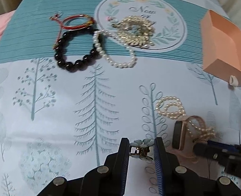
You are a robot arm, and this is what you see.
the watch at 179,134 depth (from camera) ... 18.2 centimetres
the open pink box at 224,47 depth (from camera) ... 28.2 centimetres
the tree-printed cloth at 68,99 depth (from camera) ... 20.5 centimetres
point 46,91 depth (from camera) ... 20.5 centimetres
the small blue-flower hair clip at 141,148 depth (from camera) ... 12.4 centimetres
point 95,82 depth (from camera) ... 21.8 centimetres
